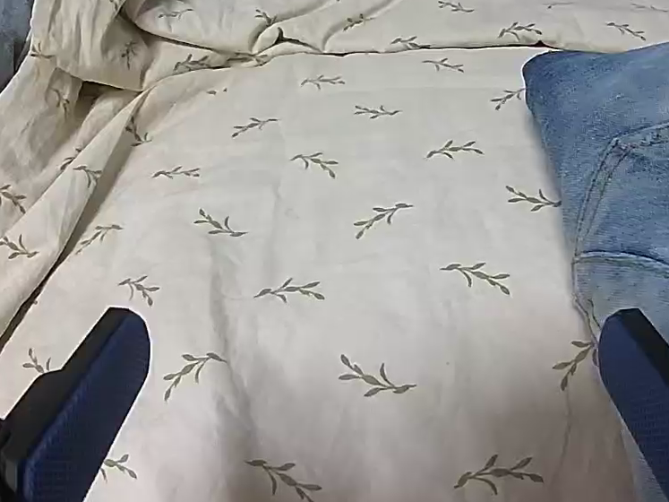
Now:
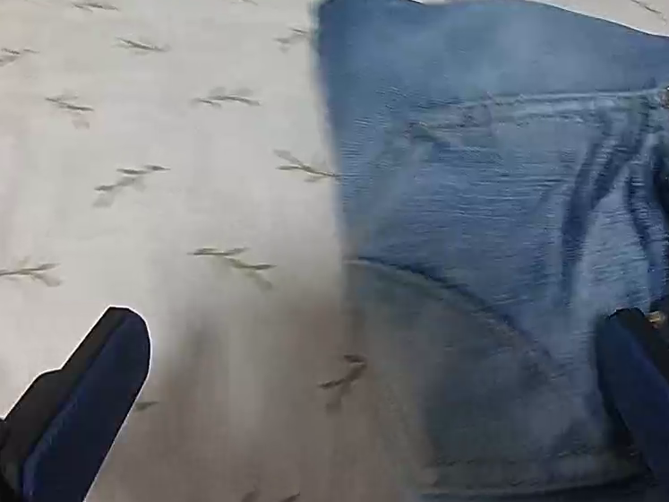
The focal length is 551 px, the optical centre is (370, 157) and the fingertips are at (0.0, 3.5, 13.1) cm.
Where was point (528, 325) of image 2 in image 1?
out of view
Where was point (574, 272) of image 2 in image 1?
out of view
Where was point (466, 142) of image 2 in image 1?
[658, 155]
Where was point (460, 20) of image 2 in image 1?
[642, 63]
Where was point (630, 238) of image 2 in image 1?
out of view
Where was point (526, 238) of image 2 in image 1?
out of view
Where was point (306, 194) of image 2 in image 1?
[533, 220]
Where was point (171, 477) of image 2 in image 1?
[424, 447]
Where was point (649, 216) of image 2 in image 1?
out of view
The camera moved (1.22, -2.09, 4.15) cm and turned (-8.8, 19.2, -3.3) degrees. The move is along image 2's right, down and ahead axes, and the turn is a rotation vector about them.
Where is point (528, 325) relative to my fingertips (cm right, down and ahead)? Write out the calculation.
Same point in image 1: out of view, so can't triangulate
Depth: about 11.5 cm
Right of the camera: about 3.5 cm
Down from the camera: about 3.7 cm
Offset = (right, down, depth) - fingertips = (3.5, 3.7, 11.5) - (0.0, 3.5, 13.1) = (3.5, 0.2, -1.6) cm
Between the fingers? maybe
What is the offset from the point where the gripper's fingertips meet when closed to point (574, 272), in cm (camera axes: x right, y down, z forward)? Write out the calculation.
Same point in image 1: out of view, so can't triangulate
Depth: about 12.2 cm
Right of the camera: about 4.8 cm
Down from the camera: about 2.7 cm
Offset = (right, down, depth) - fingertips = (4.8, 2.7, 12.2) - (0.0, 3.5, 13.1) = (4.8, -0.8, -0.9) cm
Between the fingers? maybe
